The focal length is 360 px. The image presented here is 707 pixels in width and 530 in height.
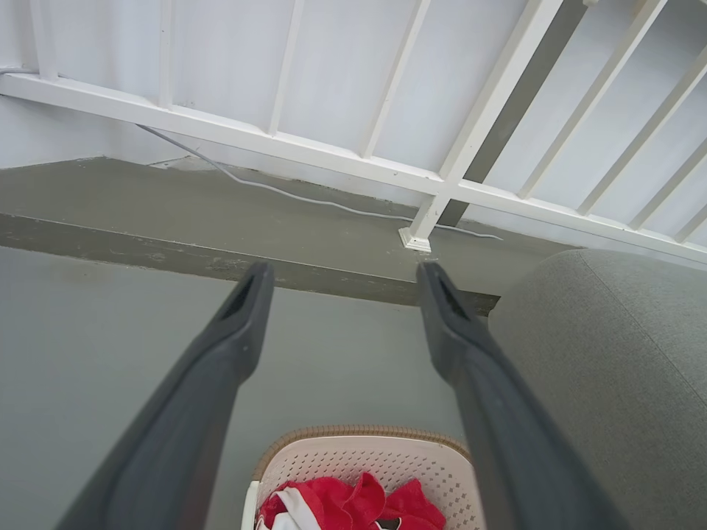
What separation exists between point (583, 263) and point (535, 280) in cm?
7.4

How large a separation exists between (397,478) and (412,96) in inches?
31.79

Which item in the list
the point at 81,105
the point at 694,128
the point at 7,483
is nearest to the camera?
the point at 7,483

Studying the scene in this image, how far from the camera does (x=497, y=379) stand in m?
0.072

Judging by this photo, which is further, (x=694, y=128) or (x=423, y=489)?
(x=694, y=128)

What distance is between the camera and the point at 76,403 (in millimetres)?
453

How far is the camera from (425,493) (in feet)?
1.612

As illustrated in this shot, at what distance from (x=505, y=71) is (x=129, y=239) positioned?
728 millimetres

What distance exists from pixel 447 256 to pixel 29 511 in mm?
842

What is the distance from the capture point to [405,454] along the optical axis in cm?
45.8

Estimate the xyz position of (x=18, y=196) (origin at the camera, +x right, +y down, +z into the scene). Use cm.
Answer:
(-58.3, -11.8, 57.1)

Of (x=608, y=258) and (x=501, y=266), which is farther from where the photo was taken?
(x=501, y=266)

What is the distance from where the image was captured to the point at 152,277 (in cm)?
63.8

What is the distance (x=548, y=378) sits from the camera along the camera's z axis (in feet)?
1.781

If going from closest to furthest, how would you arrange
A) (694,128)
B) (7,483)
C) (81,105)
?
(7,483), (81,105), (694,128)

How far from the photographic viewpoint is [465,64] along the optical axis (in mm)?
853

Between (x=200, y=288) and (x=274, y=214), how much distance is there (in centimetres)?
23.0

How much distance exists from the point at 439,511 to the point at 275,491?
21.4 cm

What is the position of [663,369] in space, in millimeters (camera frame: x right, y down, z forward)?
(361, 122, 431)

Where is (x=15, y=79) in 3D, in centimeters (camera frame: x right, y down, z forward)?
(-54.4, -29.9, 51.6)

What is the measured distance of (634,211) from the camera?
995mm

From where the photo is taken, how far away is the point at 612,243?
1016 millimetres

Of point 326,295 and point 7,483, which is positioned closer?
point 7,483
